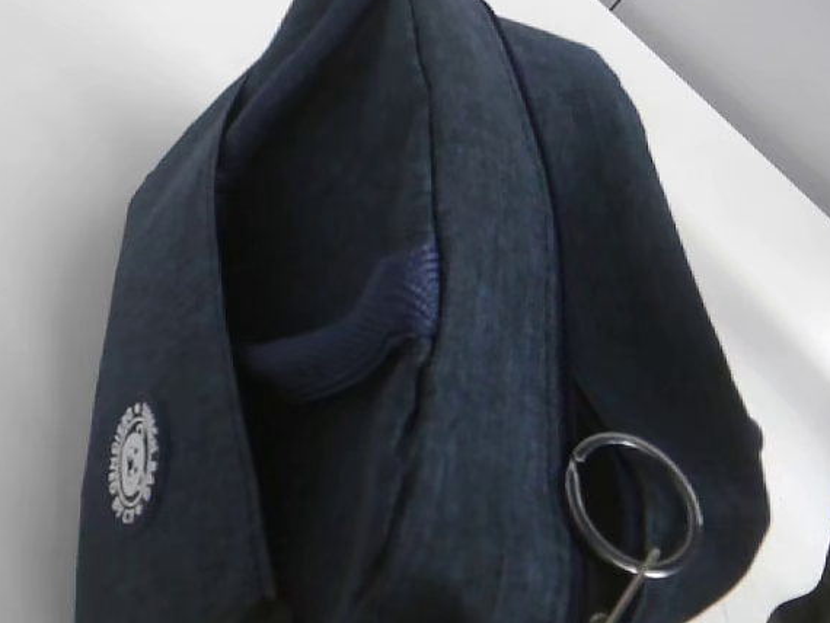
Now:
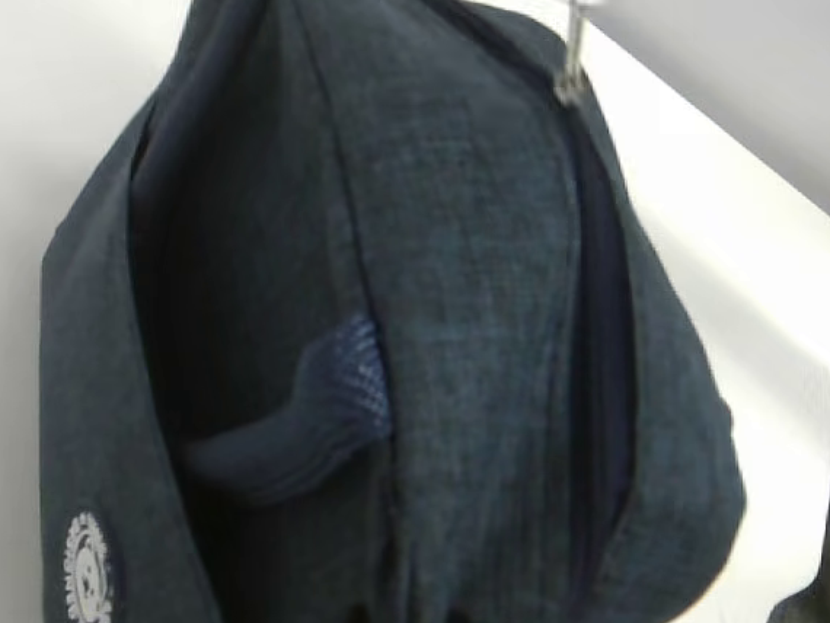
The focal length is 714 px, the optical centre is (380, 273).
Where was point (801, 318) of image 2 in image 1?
[809, 334]
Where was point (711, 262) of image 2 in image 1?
[726, 272]
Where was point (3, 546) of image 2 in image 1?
[63, 451]
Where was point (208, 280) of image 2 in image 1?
[277, 220]
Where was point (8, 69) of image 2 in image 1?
[89, 31]
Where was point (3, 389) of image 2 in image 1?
[71, 315]
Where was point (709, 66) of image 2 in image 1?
[743, 86]
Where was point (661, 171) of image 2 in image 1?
[686, 181]
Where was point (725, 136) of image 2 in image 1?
[752, 154]
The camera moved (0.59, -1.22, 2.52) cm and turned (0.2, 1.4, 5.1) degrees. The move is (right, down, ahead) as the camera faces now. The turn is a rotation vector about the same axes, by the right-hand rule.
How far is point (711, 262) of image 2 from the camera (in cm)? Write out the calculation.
Match in image 1: (726, 272)
Lens distortion: small
Without the rotation = (726, 272) rotated by (-0.2, -1.4, -5.1) degrees = (703, 245)
Disparity in y = 245 - 262 = -17 px
Pixels from centre = 245 - 273 = -28 px
Depth = (focal length · move down - pixels from centre · move ahead) / disparity = (714 · (-1.22) - (-28) · 2.52) / (-17) = (-871.08 - (-70.56)) / (-17) = -800.52 / (-17) = 47.1 cm
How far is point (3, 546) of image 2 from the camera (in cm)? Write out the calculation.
Match in image 1: (63, 451)
Lens distortion: small
Without the rotation = (63, 451) rotated by (-0.2, -1.4, -5.1) degrees = (59, 484)
Disparity in y = 484 - 546 = -62 px
Pixels from centre = 484 - 273 = 211 px
Depth = (focal length · move down - pixels from centre · move ahead) / disparity = (714 · (-1.22) - 211 · 2.52) / (-62) = (-871.08 - 531.72) / (-62) = -1402.8 / (-62) = 22.6 cm
